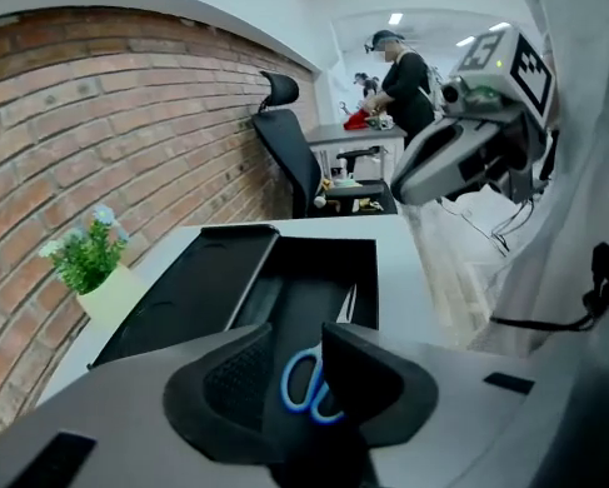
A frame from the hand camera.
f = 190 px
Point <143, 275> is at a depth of 14.6 inches.
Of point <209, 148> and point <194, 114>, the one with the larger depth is point <209, 148>.
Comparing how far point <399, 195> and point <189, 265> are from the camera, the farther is point <189, 265>.
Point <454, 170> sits 4.7 inches from the camera.
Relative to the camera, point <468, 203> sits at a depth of 58.9 inches.
